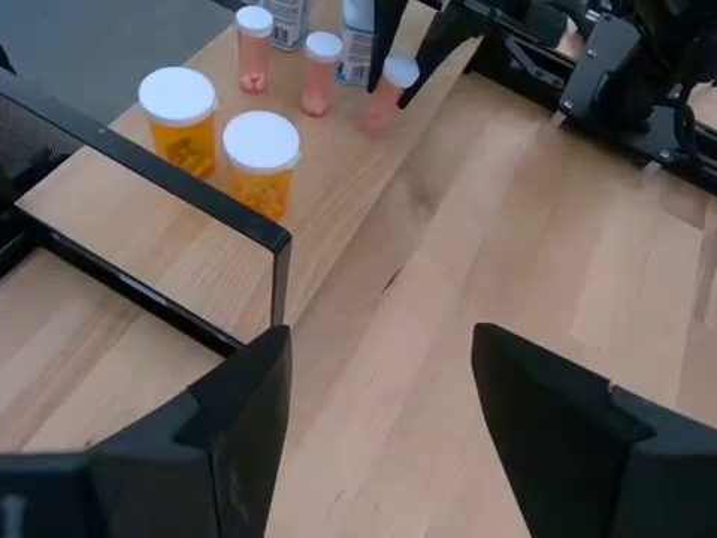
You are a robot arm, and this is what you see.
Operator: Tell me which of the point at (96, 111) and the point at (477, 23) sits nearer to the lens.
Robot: The point at (477, 23)
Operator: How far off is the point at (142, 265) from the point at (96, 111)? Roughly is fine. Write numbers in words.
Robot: One thousand four hundred twenty-four millimetres
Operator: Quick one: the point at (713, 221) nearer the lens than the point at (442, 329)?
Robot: No
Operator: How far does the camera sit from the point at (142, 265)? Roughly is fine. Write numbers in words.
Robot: Three hundred six millimetres
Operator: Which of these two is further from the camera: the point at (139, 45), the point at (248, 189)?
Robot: The point at (139, 45)
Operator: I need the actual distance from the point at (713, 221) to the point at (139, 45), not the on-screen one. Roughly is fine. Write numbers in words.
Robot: One thousand seven hundred forty-seven millimetres
